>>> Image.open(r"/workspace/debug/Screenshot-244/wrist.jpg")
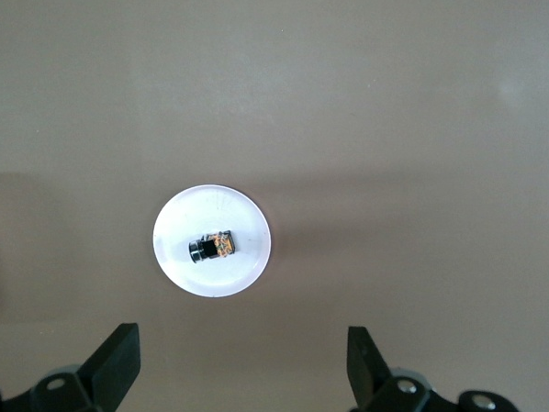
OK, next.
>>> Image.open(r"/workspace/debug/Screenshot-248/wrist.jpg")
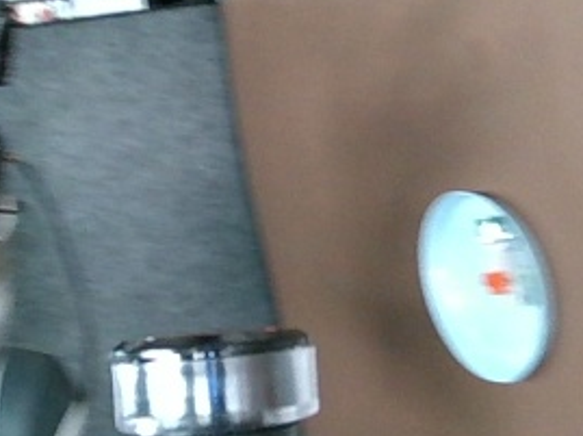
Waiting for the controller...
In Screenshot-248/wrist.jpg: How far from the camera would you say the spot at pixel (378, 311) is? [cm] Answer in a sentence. Looking through the camera, the spot at pixel (378, 311) is about 104.0 centimetres away.
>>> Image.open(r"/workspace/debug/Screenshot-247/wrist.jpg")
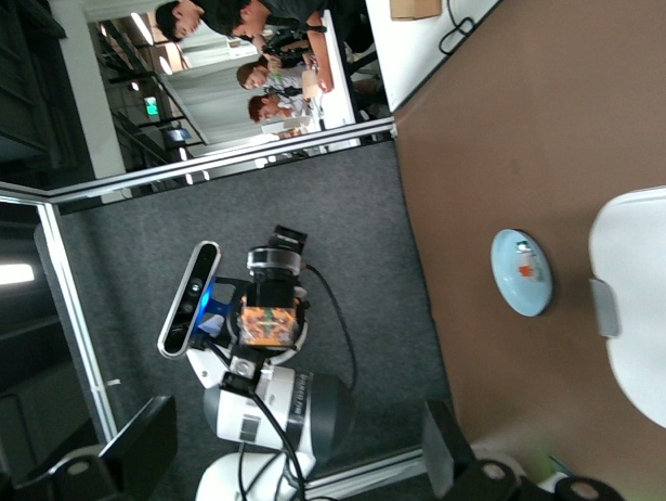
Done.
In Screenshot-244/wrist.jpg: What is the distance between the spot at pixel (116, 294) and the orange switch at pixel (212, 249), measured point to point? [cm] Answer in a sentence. A straight line from the spot at pixel (116, 294) to the orange switch at pixel (212, 249) would be 19.6 centimetres long.
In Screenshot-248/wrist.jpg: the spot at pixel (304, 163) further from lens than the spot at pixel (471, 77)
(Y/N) Y.
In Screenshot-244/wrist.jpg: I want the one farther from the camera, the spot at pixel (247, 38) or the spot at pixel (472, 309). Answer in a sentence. Between the spot at pixel (247, 38) and the spot at pixel (472, 309), the one lying at greater depth is the spot at pixel (472, 309).
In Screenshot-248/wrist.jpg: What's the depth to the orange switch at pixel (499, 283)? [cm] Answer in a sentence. The depth of the orange switch at pixel (499, 283) is 76.4 centimetres.
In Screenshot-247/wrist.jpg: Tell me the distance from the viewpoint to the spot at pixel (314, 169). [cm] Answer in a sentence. The z-distance from the camera to the spot at pixel (314, 169) is 149.3 centimetres.
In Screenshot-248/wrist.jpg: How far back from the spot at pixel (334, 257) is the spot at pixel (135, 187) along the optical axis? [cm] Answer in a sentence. The spot at pixel (135, 187) is farther from the camera than the spot at pixel (334, 257) by 23.1 centimetres.
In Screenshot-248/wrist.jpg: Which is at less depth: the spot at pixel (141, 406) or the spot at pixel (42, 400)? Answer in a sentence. Looking at the spot at pixel (141, 406) and the spot at pixel (42, 400), the camera sits closer to the spot at pixel (141, 406).
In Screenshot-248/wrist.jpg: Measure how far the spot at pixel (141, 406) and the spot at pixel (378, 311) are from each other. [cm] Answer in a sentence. The spot at pixel (141, 406) and the spot at pixel (378, 311) are 91.0 centimetres apart.
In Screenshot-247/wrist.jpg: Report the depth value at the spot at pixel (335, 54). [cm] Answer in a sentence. Measured from the camera, the spot at pixel (335, 54) is 215.1 centimetres away.
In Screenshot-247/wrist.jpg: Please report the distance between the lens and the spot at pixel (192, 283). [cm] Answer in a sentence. Relative to the camera, the spot at pixel (192, 283) sits at a depth of 45.9 centimetres.
